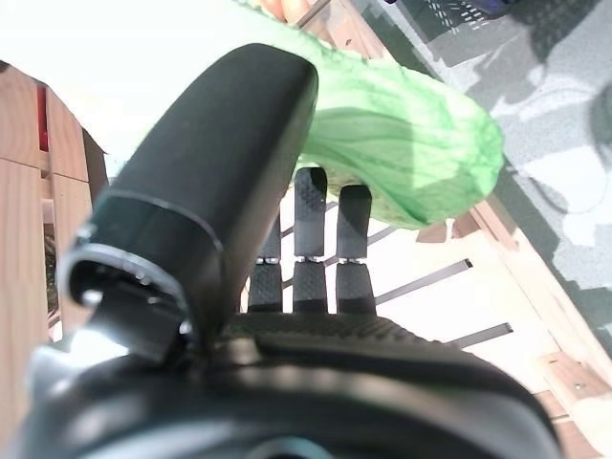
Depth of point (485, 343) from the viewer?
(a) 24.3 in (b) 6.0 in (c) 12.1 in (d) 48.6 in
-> c
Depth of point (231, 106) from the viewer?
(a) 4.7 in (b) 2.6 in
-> b
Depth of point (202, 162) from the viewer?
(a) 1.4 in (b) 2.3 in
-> b
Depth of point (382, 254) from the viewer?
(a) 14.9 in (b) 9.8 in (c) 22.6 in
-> a
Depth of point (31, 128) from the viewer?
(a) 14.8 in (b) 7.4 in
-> a
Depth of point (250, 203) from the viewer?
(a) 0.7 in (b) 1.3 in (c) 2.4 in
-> c
